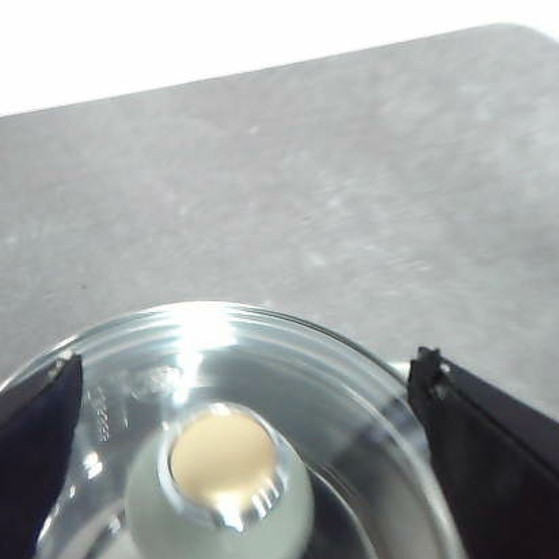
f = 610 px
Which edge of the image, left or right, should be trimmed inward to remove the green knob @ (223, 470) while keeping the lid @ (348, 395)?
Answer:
Left
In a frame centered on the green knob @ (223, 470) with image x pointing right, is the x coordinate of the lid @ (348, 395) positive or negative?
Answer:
Positive
